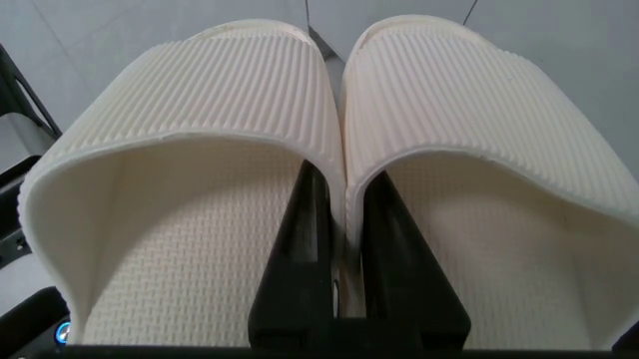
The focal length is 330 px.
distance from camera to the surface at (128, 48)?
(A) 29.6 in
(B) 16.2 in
A
